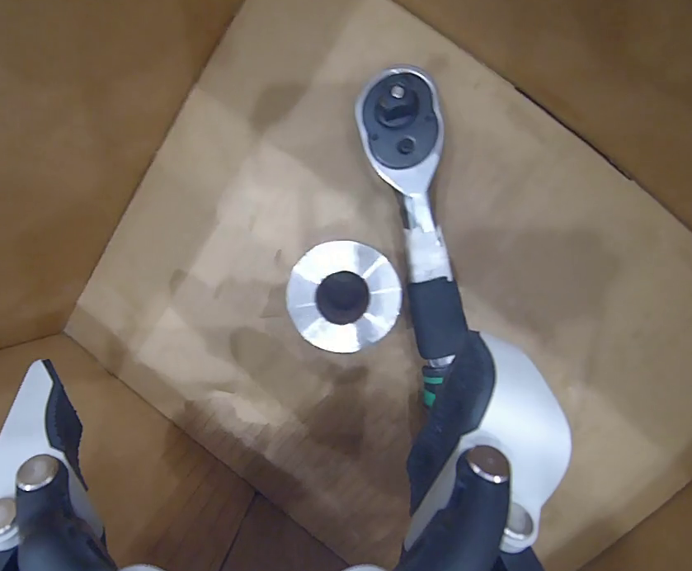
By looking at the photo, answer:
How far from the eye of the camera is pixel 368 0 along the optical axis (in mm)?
171

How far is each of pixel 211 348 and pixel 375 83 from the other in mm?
139

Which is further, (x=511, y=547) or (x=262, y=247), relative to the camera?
(x=262, y=247)

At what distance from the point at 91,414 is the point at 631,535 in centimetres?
25.5

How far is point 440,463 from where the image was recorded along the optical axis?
8.5cm

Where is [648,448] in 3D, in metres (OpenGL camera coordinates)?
(0.133, -0.073, -0.188)

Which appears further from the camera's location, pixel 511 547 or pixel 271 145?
pixel 271 145

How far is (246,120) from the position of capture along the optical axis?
0.590 ft

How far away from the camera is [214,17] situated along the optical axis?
0.163 meters

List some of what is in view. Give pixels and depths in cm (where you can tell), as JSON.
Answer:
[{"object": "silver disc", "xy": [342, 296]}, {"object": "ratchet wrench", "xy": [408, 156], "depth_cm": 15.9}]

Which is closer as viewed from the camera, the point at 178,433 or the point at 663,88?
the point at 663,88

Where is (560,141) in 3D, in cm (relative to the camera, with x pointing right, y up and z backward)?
(8.3, 5.5, -17.4)

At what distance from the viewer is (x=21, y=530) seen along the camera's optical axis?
5.7 cm

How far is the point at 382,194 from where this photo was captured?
18.0cm

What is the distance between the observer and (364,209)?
181mm

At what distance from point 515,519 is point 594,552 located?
162mm

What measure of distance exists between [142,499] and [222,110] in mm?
176

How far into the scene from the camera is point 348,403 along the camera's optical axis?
0.193 meters
